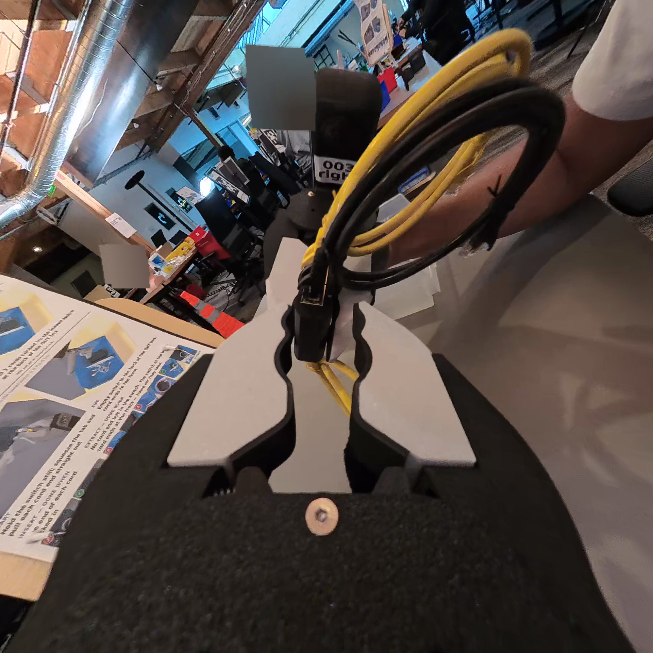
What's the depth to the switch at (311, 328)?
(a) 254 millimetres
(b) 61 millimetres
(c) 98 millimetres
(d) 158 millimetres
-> d
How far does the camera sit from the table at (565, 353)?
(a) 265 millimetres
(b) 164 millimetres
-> a
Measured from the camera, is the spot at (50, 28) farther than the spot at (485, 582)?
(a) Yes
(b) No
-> a
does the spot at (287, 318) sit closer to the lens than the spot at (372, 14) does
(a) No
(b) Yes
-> b
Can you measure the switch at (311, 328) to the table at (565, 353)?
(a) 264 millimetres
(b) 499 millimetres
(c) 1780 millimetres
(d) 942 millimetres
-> a
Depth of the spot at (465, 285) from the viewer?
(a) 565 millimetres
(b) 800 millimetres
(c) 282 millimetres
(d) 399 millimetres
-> d
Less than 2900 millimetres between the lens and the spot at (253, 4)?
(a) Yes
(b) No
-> b
